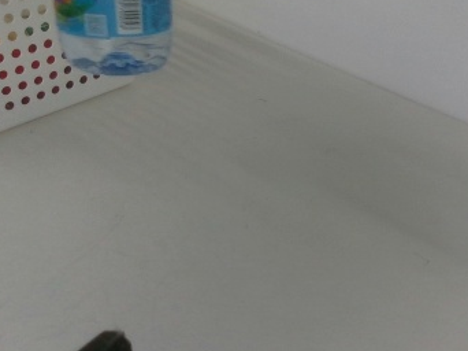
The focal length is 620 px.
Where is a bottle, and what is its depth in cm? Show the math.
Position in the image: (112, 7)
Opposite edges: (58, 20), (172, 17)
Span in pixels = sqrt((172 - 58)^2 + (20 - 17)^2) = 114 px
Actual span: about 6.1 cm
Distance from the camera = focal length * actual span / span in pixels = 620 * 6.1 / 114 = 33.2 cm
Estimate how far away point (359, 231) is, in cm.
50.3
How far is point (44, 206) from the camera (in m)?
0.506
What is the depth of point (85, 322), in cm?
41.6
